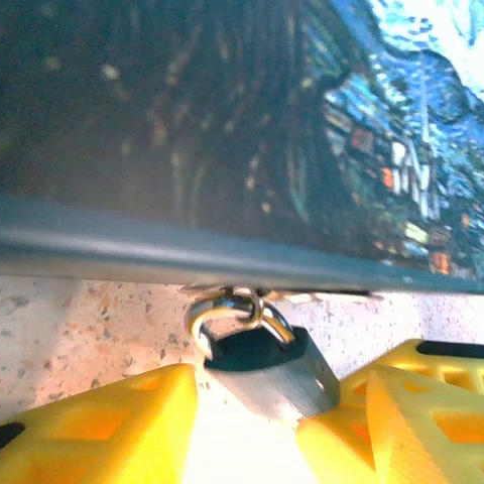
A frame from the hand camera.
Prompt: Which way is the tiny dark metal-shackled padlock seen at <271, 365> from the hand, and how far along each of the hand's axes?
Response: Left 0.2 cm; up 1.1 cm; back 0.5 cm

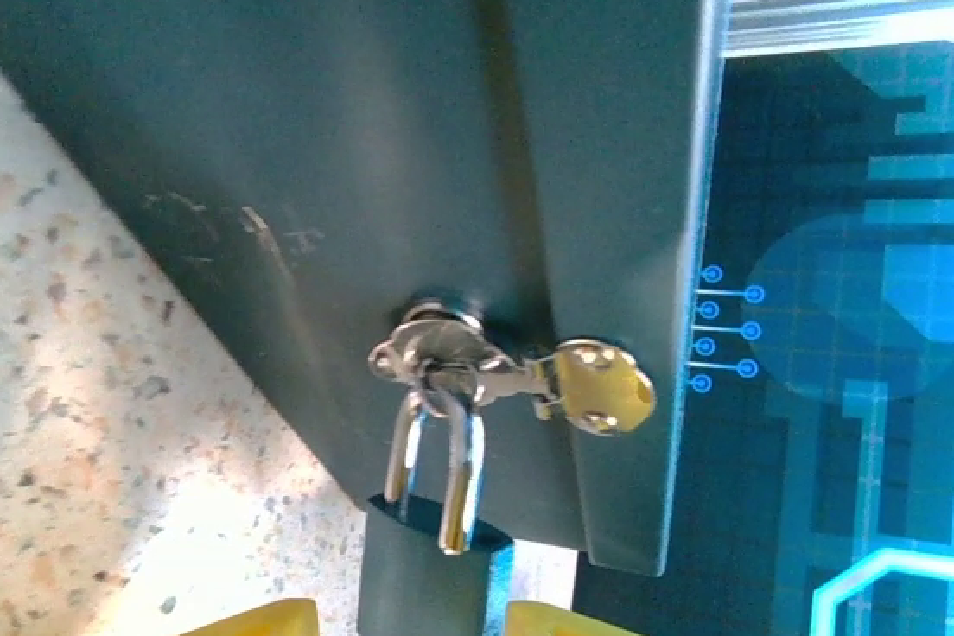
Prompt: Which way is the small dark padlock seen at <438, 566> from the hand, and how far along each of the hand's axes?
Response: Right 0.4 cm; up 0.6 cm; forward 0.7 cm

